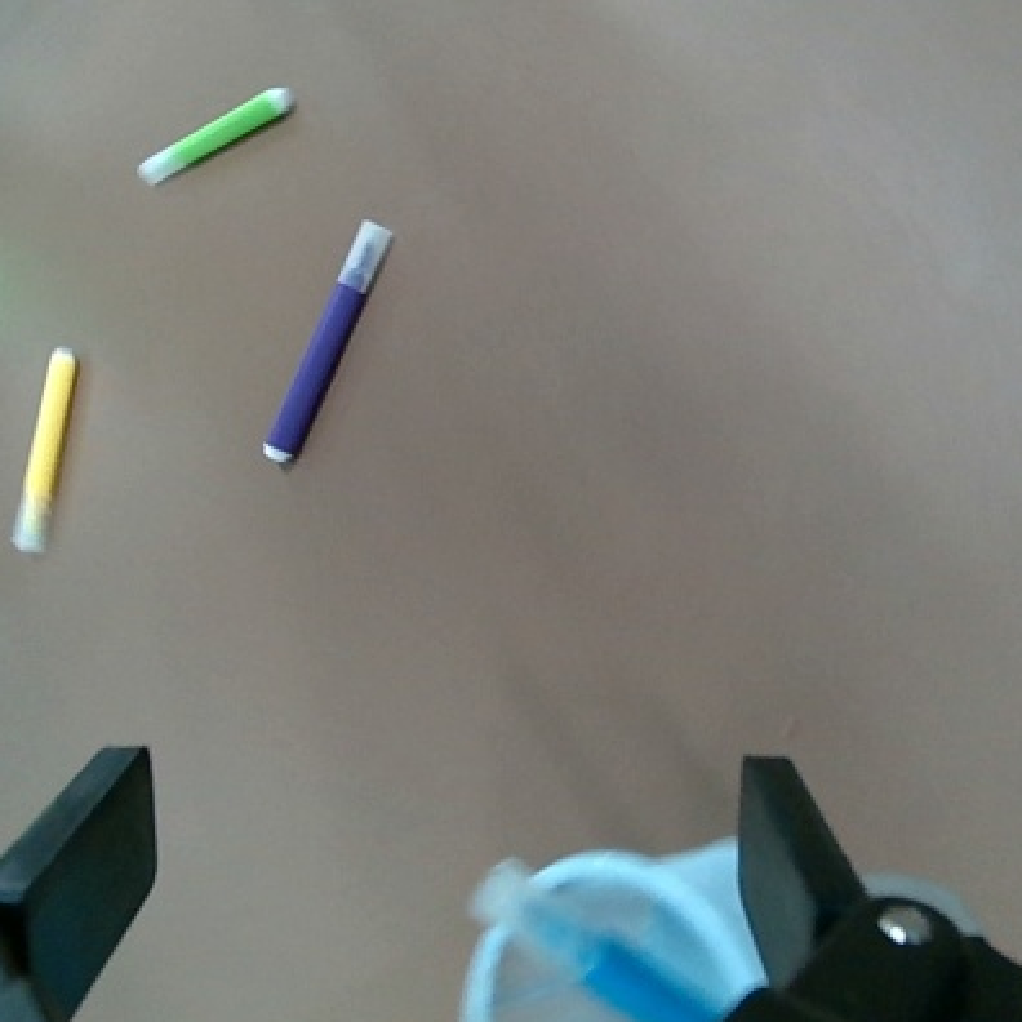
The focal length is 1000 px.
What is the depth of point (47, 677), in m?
0.594
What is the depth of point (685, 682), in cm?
36.3
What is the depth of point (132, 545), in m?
0.578
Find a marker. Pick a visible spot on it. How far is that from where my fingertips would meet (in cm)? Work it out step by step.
Where the fingertips would meet: pixel (456, 778), depth ≈ 16.4 cm
Marker: pixel (341, 313), depth ≈ 51.1 cm
Ahead = object depth − fingertip depth = 51.1 − 16.4 = 34.7 cm
Right of the fingertips ≈ -8.1 cm
Down from the fingertips ≈ -11.1 cm
Straight-line distance = √(ahead² + right² + down²) = √(34.7² + (-8.1)² + (-11.1)²) = 37.3 cm
